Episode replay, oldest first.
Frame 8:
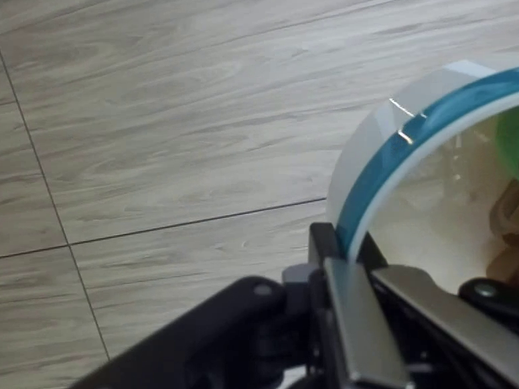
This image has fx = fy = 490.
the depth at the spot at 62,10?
1.40m
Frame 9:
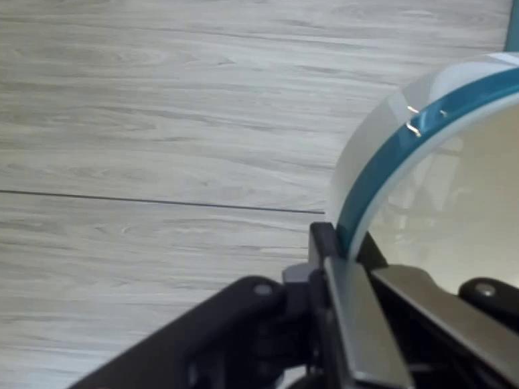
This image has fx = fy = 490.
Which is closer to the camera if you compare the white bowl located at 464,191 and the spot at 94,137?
the white bowl located at 464,191
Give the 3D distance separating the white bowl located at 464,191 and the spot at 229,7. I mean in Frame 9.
1.26m
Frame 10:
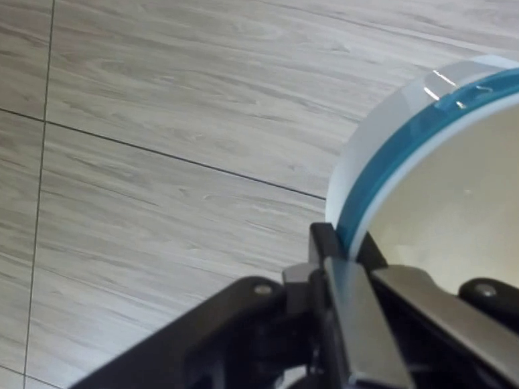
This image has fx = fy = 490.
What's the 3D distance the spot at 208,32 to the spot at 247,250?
0.67m
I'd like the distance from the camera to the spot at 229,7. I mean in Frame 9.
1.33m
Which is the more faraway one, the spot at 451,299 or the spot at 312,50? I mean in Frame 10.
the spot at 312,50
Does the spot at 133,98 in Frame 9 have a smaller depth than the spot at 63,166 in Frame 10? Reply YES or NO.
YES
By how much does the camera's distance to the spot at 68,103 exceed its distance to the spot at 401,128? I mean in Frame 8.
1.34m
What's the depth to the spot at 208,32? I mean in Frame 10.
1.39m
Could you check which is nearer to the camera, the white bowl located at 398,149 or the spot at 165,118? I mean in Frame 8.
the white bowl located at 398,149
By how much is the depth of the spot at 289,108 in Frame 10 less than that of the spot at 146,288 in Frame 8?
0.22m
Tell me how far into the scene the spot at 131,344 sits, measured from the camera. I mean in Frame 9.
1.59m
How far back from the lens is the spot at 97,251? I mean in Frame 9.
1.50m
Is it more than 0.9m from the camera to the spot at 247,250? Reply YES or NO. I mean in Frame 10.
YES
